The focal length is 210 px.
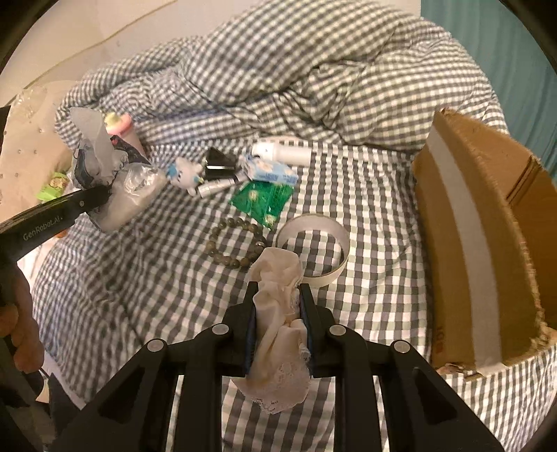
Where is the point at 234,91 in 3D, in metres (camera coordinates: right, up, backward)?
(-0.083, 0.267, -0.336)

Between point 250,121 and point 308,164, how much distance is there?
16.8cm

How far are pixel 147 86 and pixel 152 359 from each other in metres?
0.563

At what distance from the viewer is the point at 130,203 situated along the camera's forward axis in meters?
0.155

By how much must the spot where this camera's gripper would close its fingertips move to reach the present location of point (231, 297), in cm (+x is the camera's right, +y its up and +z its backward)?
(-5.3, -3.5, -9.7)

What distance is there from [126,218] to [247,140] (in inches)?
12.25

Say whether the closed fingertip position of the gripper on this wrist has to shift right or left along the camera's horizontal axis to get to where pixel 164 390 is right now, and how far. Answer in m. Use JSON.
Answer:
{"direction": "left", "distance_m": 0.037}

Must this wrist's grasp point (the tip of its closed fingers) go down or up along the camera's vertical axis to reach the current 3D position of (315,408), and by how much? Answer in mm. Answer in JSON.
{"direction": "down", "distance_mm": 126}

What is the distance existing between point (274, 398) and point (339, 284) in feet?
0.535

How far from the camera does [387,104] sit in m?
0.276

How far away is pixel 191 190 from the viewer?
32.8 cm

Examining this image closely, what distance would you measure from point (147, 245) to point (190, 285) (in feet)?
0.341

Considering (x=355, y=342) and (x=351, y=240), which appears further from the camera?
(x=351, y=240)

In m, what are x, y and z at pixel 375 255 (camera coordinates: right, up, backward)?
(0.117, -0.027, -0.241)

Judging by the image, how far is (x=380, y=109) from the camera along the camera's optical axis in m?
0.288

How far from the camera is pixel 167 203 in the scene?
1.072 ft

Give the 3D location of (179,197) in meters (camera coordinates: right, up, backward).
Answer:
(-0.167, 0.060, -0.333)

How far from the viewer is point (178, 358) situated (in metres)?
0.060

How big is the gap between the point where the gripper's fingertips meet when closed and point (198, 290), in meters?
0.143

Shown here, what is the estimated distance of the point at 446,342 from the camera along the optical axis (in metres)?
0.133

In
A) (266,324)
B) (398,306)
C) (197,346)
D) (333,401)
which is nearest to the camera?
(197,346)

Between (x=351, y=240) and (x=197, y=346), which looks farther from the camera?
(x=351, y=240)

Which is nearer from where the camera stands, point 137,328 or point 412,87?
point 137,328

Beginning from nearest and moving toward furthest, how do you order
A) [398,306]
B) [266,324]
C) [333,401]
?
[266,324], [333,401], [398,306]

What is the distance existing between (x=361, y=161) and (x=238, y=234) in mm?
246

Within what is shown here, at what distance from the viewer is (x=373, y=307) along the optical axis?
20.4 centimetres

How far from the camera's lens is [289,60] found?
0.928 ft
